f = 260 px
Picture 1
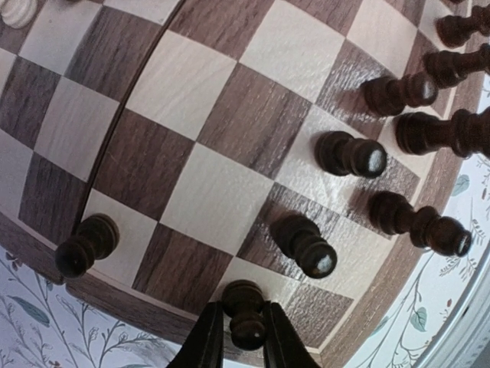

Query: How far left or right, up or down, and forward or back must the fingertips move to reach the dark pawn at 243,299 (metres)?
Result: The dark pawn at 243,299 is 0.000m right, 0.013m up and 0.004m back.
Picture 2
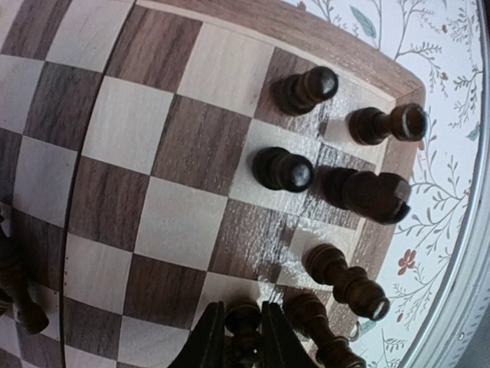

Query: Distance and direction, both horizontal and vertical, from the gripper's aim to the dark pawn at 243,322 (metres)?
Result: Move the gripper 0.000m left and 0.001m down.
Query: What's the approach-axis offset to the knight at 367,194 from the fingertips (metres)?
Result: Estimated 0.006m.
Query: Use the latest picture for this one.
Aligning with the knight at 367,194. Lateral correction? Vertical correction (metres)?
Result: Slide 0.040m right and 0.050m up.
